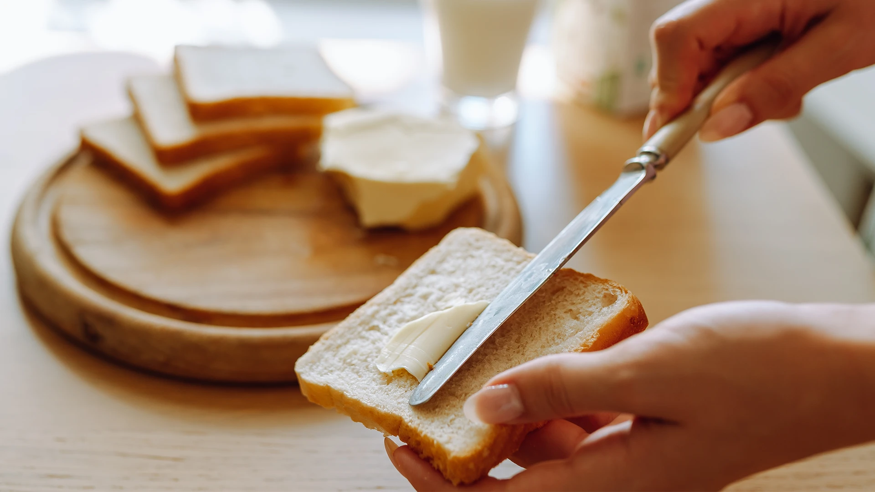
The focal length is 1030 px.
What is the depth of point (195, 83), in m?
0.615
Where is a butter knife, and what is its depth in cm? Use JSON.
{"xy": [588, 222], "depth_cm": 40.6}
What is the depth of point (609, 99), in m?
0.693
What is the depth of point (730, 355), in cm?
32.4
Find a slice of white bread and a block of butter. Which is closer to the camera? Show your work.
Slice of white bread: pixel (505, 349), depth ≈ 38.8 cm
Block of butter: pixel (400, 166), depth ≈ 54.5 cm
Depths: 38.8 < 54.5
Closer: slice of white bread
